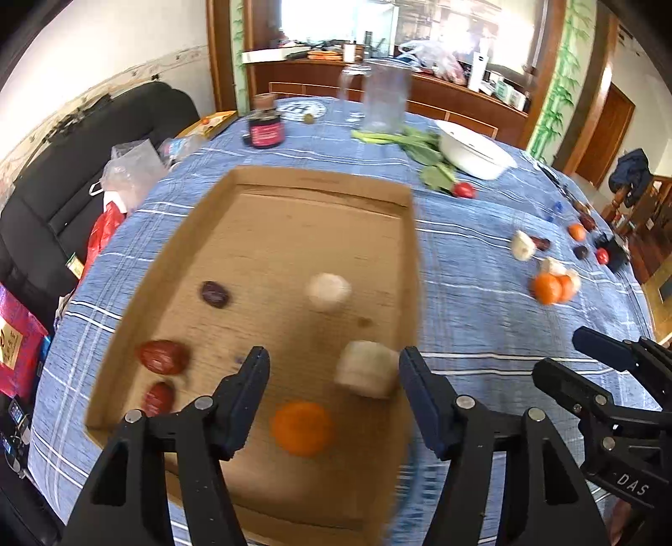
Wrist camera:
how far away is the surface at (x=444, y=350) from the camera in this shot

187 millimeters

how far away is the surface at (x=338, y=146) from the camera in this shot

374 millimeters

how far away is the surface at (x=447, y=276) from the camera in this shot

232 millimeters

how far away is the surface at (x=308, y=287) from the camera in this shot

212 millimeters

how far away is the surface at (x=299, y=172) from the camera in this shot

256 millimeters

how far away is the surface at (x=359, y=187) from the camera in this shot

256 millimeters

